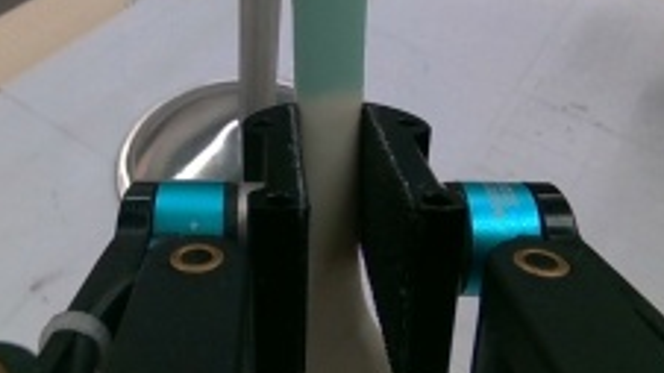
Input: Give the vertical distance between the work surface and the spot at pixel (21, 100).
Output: 0.0 cm
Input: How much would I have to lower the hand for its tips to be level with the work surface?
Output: 17.7 cm
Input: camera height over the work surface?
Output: 26.0 cm
